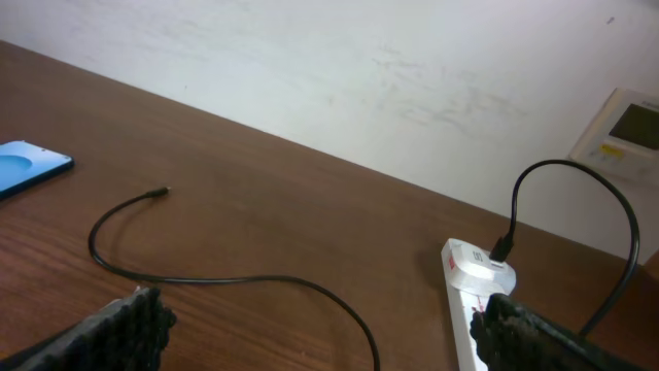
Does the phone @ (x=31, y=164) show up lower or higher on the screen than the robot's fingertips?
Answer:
higher
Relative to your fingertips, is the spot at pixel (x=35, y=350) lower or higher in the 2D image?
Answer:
lower
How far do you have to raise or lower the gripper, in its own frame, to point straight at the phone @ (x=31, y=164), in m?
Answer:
down 0.061 meters
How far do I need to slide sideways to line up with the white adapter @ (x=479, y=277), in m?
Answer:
right 0.157 meters
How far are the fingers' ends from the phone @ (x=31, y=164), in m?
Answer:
0.428 meters
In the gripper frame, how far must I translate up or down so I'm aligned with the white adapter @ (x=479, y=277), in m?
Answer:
down 0.161 meters
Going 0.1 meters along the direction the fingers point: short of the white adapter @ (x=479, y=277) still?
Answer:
yes
